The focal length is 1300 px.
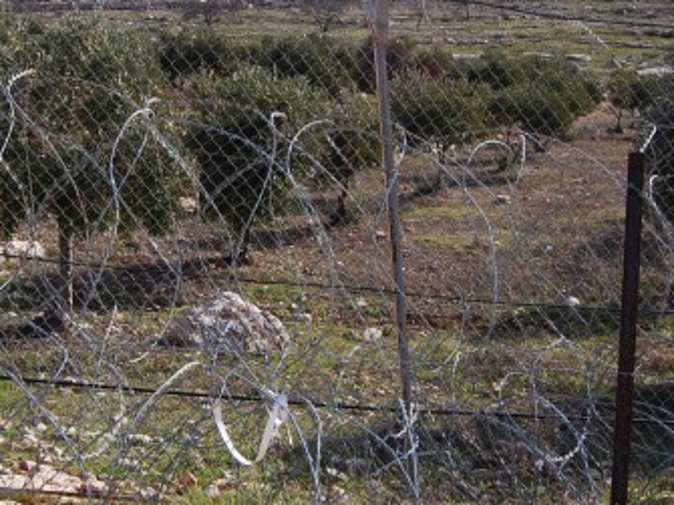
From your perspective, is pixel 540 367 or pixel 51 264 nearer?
pixel 540 367

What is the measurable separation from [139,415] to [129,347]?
1.27 meters

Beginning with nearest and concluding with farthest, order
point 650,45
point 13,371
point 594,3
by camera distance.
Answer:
point 13,371, point 594,3, point 650,45

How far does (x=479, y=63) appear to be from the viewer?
20771 millimetres

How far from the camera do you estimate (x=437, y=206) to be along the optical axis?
17.4 m

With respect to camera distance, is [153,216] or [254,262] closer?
[153,216]

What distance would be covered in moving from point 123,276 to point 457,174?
875 cm

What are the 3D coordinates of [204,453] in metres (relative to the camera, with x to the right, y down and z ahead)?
(-0.71, 1.08, 6.96)

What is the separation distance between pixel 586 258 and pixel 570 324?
1050 mm

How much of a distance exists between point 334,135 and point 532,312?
410 cm

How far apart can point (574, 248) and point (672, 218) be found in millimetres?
2687

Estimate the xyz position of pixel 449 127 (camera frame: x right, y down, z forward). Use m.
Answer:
(1.35, -1.52, 15.98)

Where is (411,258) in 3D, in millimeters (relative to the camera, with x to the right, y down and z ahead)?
(728, 58, 13135)

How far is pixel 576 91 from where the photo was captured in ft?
66.3

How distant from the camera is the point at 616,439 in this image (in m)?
3.69

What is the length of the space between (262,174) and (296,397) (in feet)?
27.6

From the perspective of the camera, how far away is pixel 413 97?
52.6 ft

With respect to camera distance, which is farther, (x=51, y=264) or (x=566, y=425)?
(x=51, y=264)

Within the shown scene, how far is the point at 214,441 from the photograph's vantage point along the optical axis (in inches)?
286

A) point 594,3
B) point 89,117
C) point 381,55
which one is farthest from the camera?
point 89,117

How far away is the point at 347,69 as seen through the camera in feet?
52.4

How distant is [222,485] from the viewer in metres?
6.26

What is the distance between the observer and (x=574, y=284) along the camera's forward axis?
13231 mm
